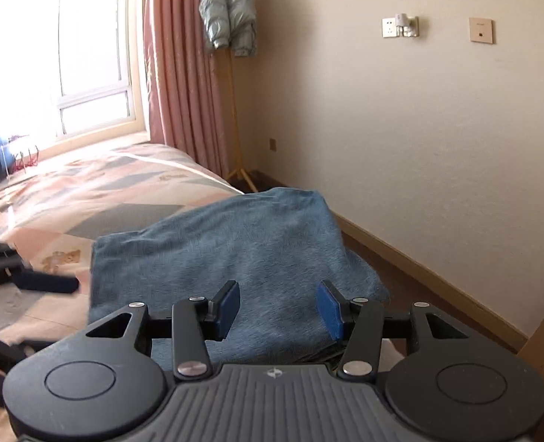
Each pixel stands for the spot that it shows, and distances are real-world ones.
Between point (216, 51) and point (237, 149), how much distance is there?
743 millimetres

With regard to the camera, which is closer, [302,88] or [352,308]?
[352,308]

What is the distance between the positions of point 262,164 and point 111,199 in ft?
5.463

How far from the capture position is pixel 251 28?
4.655ft

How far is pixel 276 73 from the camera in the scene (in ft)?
5.387

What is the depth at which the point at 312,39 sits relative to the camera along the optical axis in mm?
1301

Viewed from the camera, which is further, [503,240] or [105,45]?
[105,45]

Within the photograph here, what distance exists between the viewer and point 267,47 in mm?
1614

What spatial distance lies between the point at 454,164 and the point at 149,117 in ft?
5.907

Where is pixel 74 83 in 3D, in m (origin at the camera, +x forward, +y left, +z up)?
(1.934, 1.877, 1.312)

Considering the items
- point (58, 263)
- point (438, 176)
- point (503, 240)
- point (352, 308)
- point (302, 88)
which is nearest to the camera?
point (352, 308)

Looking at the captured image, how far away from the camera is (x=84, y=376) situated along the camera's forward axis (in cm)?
4.6

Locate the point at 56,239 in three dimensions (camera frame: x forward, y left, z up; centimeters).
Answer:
(39.8, 39.3, -3.0)

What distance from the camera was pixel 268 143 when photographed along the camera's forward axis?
1.962m

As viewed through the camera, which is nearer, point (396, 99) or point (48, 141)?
point (396, 99)

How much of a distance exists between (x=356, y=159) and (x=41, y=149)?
260.4 cm

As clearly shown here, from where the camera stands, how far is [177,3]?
4.316 ft

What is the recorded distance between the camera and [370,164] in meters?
1.296

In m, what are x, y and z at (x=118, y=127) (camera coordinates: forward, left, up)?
(2.248, 1.437, 0.880)

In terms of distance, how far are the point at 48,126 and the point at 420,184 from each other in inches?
118.64

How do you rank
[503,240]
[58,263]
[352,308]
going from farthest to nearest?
[503,240] → [58,263] → [352,308]

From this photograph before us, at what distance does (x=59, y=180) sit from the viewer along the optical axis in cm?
81.8

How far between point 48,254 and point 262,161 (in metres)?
1.833
